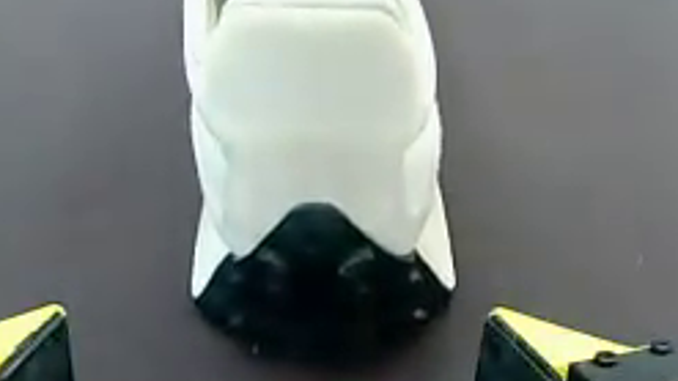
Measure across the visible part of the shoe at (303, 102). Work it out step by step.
Actual size ≈ 5.5 cm
Opposite edges: (190, 106), (437, 98)
Size in the image = sqrt((437 - 190)^2 + (106 - 98)^2) = 247 px
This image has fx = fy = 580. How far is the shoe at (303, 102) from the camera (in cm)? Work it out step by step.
Depth = focal length * actual size / size in the image = 580 * 5.5 / 247 = 12.9 cm
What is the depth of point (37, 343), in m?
0.094
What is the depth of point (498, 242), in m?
0.204
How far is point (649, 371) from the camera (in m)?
0.061
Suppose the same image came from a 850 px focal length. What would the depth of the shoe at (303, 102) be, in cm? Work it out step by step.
Depth = focal length * actual size / size in the image = 850 * 5.5 / 247 = 18.9 cm
